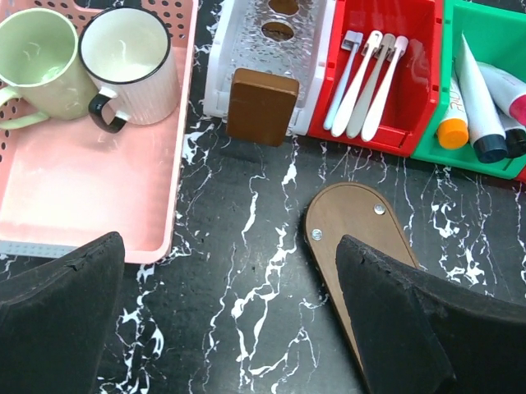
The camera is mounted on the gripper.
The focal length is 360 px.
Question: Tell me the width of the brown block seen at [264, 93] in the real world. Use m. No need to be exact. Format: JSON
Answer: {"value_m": 0.06}

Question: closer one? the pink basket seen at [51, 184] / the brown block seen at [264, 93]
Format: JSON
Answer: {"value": "brown block"}

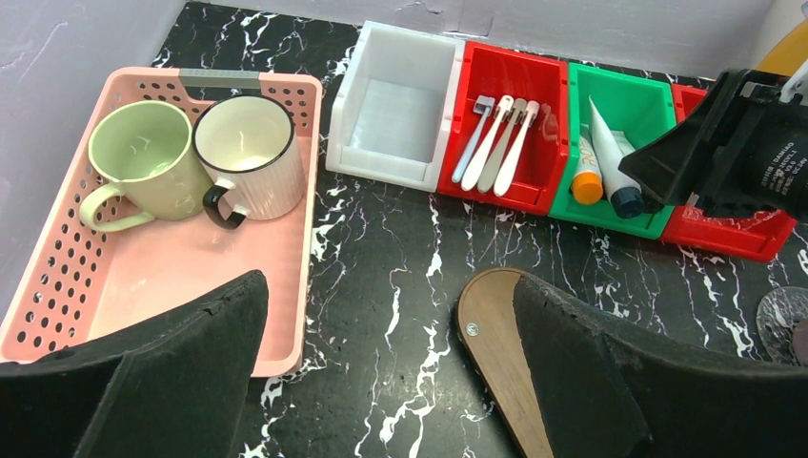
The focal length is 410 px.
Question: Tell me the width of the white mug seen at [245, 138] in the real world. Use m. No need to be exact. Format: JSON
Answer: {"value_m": 0.08}

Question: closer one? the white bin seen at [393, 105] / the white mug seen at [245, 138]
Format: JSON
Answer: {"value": "white mug"}

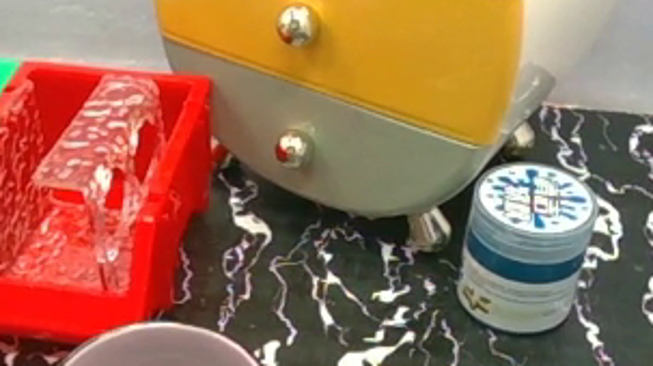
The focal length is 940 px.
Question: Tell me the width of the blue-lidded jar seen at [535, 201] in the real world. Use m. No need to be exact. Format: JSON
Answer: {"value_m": 0.06}

